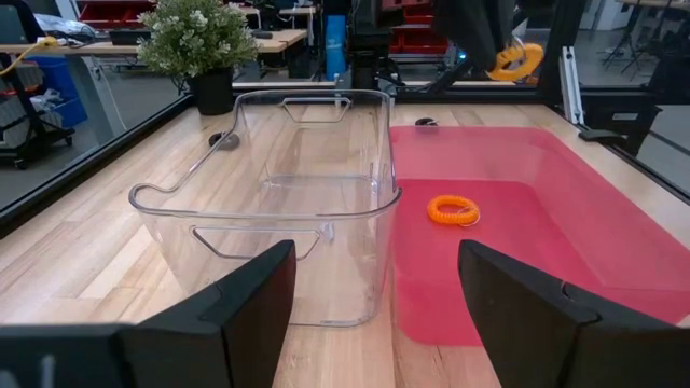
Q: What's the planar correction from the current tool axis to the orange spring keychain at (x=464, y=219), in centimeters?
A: 11.0 centimeters to the right / 9.0 centimeters down
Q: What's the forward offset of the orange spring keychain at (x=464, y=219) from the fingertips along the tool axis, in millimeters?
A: 238 millimeters
